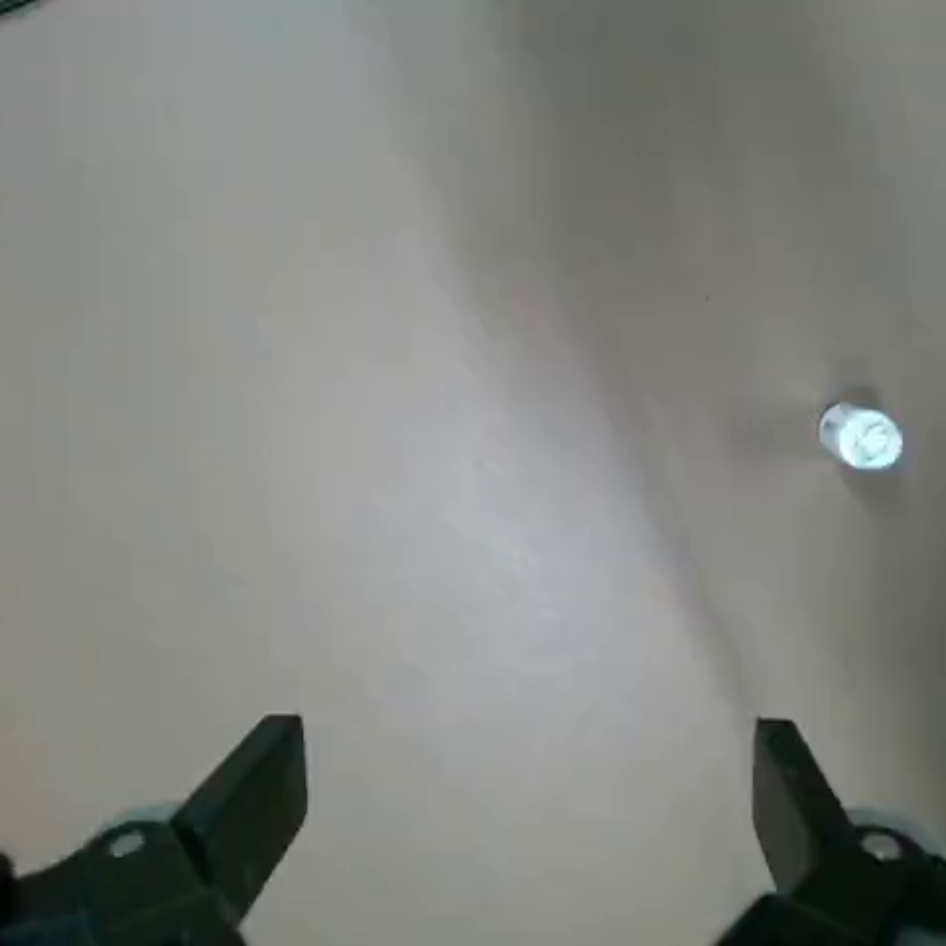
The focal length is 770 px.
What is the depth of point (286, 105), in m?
0.427
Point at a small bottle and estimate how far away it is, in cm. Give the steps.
Location: (858, 434)
Endpoints: (819, 429), (902, 446)
Span in the image = √((902 - 819)² + (446 - 429)²) = 85 px
Real span ≈ 5.2 cm
Depth = focal length × real span / span in the image = 770 × 5.2 / 85 = 47.1 cm
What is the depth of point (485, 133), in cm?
43.3
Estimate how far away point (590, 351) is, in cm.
46.6
